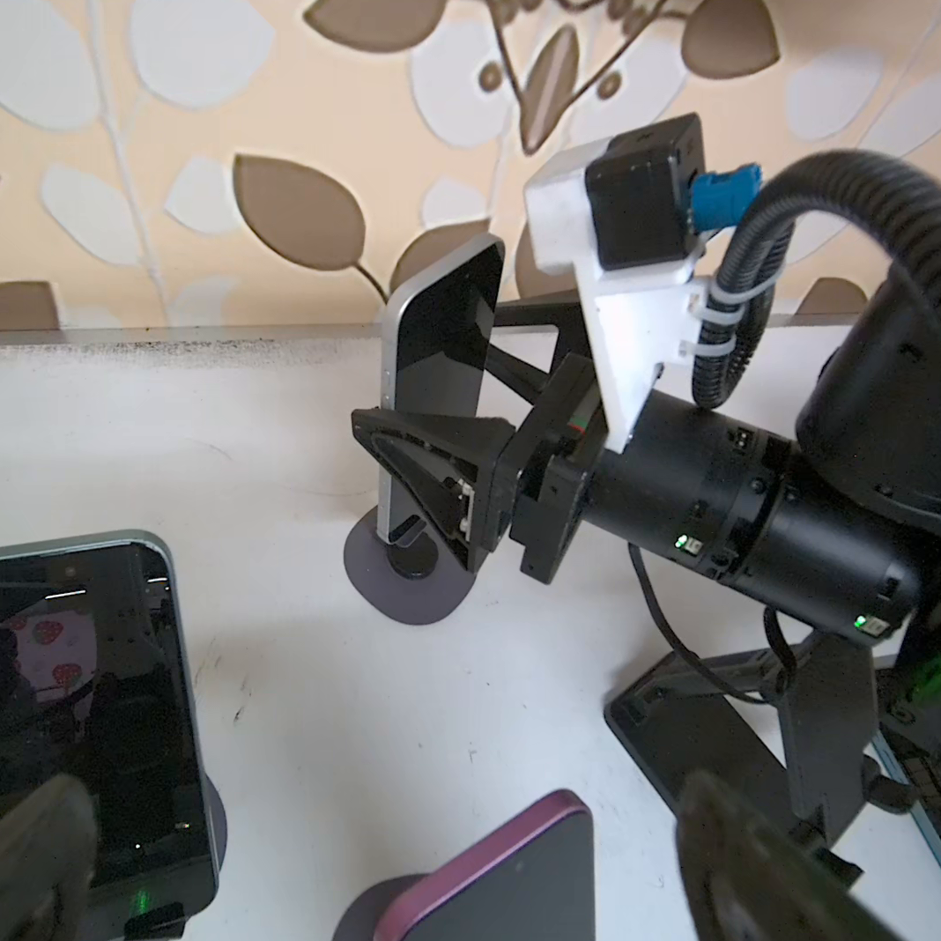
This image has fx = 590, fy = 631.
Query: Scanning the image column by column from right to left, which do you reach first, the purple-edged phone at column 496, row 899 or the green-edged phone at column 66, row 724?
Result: the purple-edged phone
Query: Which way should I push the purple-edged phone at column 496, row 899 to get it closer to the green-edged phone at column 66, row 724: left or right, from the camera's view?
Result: left
